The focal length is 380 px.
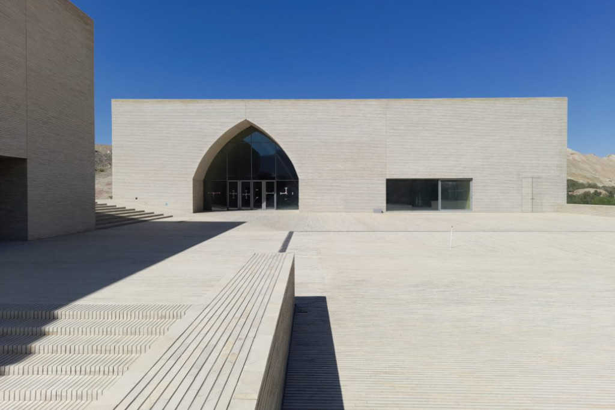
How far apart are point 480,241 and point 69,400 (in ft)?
36.9

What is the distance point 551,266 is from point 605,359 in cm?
455

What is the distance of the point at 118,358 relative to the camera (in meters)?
3.75

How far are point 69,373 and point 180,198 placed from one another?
2208 cm

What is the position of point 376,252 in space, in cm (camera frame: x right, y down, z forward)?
(178, 122, 970)

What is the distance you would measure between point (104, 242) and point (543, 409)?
11007mm

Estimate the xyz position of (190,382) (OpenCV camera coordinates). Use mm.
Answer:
(-679, 1028, 2189)

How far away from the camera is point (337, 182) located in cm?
2505

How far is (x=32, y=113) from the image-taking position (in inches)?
436

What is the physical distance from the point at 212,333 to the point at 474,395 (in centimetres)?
239

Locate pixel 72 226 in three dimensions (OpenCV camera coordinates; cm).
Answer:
(-815, 75, 1316)

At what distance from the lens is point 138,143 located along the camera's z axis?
2452 cm

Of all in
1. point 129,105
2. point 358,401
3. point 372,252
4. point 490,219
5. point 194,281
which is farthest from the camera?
point 129,105

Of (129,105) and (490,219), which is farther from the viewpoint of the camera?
(129,105)

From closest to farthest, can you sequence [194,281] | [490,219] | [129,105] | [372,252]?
[194,281] < [372,252] < [490,219] < [129,105]

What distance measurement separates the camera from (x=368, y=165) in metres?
25.0

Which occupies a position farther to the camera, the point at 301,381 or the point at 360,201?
the point at 360,201

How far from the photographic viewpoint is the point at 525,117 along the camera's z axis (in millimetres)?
25000

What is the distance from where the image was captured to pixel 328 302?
18.6 ft

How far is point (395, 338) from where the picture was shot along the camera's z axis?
14.7ft

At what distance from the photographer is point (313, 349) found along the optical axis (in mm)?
4289

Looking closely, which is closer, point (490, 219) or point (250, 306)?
point (250, 306)

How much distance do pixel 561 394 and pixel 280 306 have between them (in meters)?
2.63
